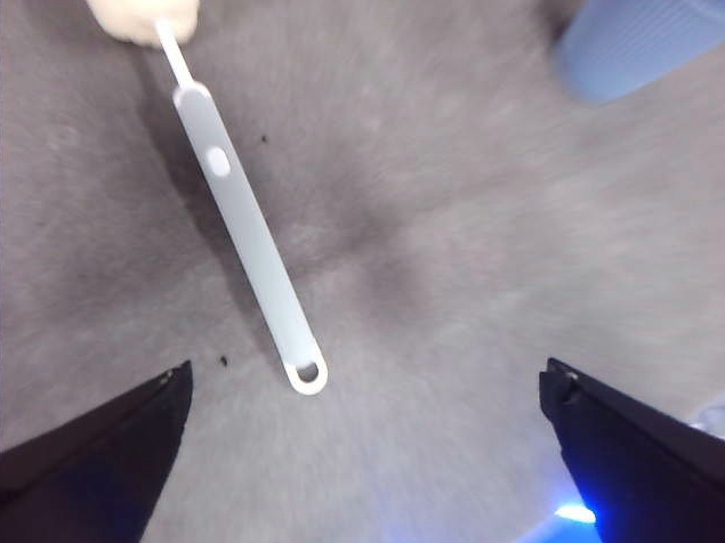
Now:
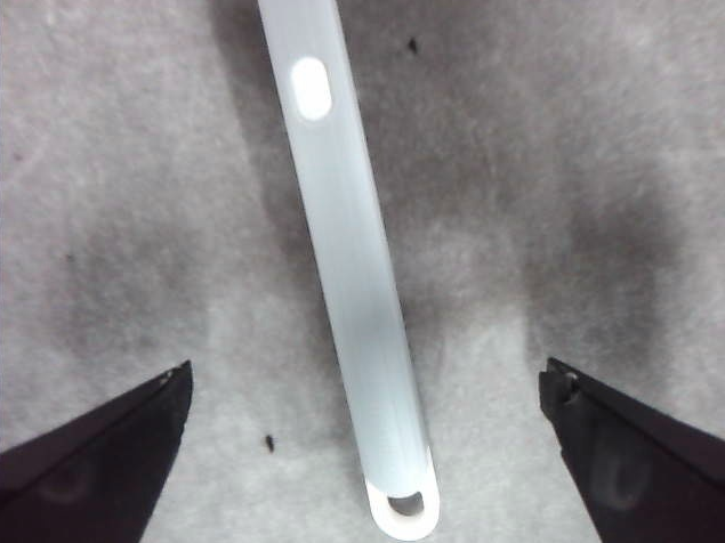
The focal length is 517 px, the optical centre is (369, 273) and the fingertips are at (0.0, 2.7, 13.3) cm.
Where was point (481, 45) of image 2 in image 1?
[299, 135]
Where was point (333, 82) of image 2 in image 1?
[229, 157]
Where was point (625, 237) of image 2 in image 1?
[388, 217]
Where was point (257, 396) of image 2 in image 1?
[211, 335]
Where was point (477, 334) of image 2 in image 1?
[328, 276]
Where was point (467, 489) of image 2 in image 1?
[340, 363]
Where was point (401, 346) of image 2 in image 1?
[289, 285]
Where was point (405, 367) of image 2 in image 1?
[295, 296]
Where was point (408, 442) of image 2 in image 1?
[302, 331]
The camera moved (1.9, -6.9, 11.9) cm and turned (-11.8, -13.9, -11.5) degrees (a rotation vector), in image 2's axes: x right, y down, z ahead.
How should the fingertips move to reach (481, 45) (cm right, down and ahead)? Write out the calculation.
Same point in image 1: (299, 135)
Lens distortion: small
With the camera's turn undone = (299, 135) rotated by (11.8, 13.9, 11.5) degrees = (467, 13)
Disparity in y = 13 − 45 = -32 px
Pixels from centre = 13 − 273 = -260 px
Depth = (focal length × move down − pixels from centre × move ahead) / disparity = (517 × (-6.9) − (-260) × 11.9) / (-32) = (-3567.3 − (-3094)) / (-32) = -473.3 / (-32) = 14.8 cm
Right of the camera = (x − centre x) × depth / focal length = (481 − 369) × 14.8 / 517 = 3.2 cm
Down from the camera = (y − centre y) × depth / focal length = (45 − 273) × 14.8 / 517 = -6.5 cm
Offset = (right, down, depth) − fingertips = (3.2, -6.5, 14.8) − (0.0, 2.7, 13.3) = (3.2, -9.2, 1.5) cm
Between the fingers? no
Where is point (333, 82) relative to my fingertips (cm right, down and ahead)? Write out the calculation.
Same point in image 1: (229, 157)
Lens distortion: small
With the camera's turn undone = (229, 157) rotated by (11.8, 13.9, 11.5) degrees = (390, 29)
Disparity in x = 390 − 333 = 57 px
Pixels from centre = 390 − 369 = 21 px
Depth = (focal length × move right − pixels from centre × move ahead) / disparity = (517 × 1.9 − 21 × 11.9) / 57 = (982.3 − 249.9) / 57 = 732.4 / 57 = 12.8 cm
Right of the camera = (x − centre x) × depth / focal length = (333 − 369) × 12.8 / 517 = -0.9 cm
Down from the camera = (y − centre y) × depth / focal length = (82 − 273) × 12.8 / 517 = -4.7 cm
Offset = (right, down, depth) − fingertips = (-0.9, -4.7, 12.8) − (0.0, 2.7, 13.3) = (-0.9, -7.4, -0.5) cm
Between the fingers? no
